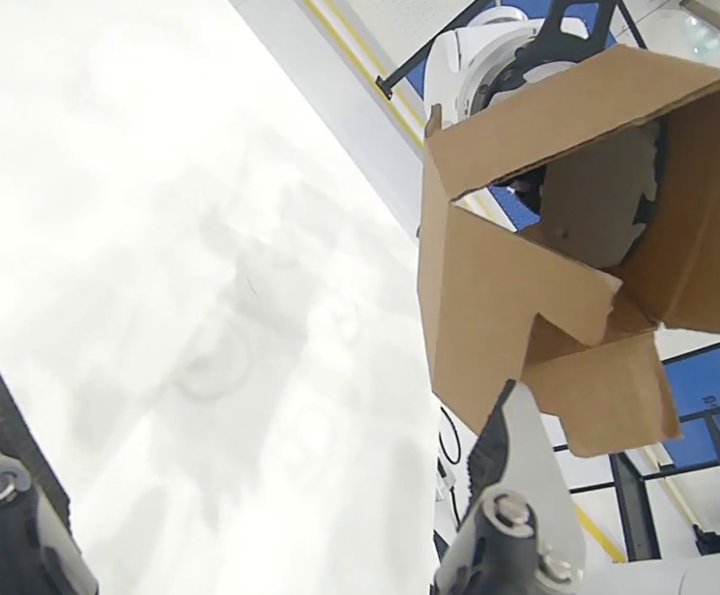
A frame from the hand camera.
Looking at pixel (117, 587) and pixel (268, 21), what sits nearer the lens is pixel (117, 587).
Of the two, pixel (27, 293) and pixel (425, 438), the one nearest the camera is pixel (27, 293).
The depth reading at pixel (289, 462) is 34.3 cm.
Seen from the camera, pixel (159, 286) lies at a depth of 31.2 cm.
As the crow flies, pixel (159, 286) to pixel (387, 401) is 28.2 cm.
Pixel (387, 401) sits 50.2 cm from the camera.
